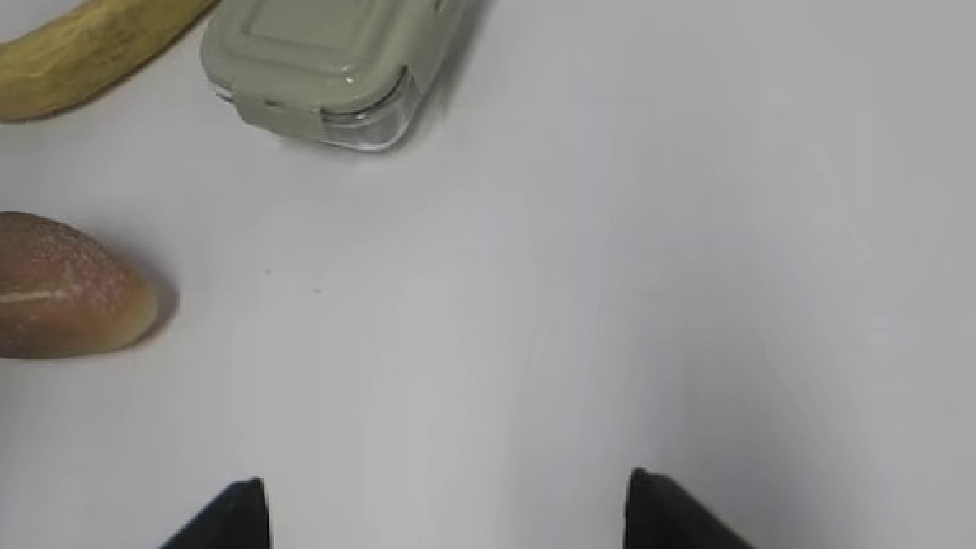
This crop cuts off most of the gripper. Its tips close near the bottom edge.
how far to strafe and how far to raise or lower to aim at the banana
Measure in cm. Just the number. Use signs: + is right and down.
-20.3, -3.6
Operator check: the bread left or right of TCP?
left
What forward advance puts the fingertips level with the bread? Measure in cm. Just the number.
22.7
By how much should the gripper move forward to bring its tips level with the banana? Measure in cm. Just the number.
35.1
